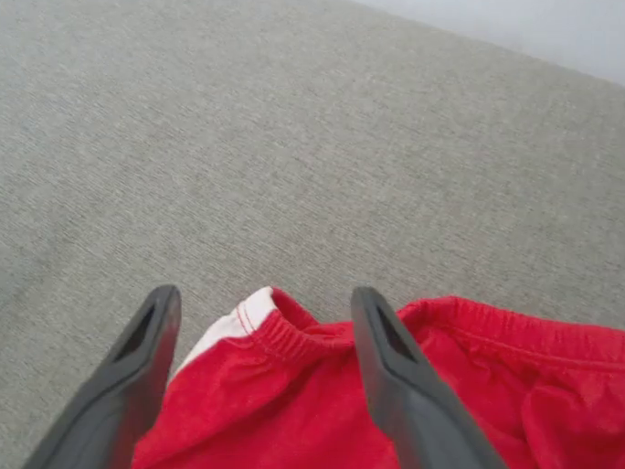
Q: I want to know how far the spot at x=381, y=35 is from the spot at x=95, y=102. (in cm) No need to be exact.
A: About 23 cm
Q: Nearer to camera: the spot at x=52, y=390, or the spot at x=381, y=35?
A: The spot at x=52, y=390
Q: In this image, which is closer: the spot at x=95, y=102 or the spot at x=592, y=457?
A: The spot at x=592, y=457
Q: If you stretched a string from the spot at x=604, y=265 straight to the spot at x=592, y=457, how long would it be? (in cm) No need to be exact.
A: About 12 cm
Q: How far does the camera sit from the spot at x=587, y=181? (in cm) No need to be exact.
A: About 29 cm
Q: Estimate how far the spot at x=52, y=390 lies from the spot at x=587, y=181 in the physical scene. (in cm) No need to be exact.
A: About 33 cm
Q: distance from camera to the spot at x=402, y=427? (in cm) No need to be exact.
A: About 8 cm
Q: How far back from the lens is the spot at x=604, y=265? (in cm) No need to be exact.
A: About 26 cm
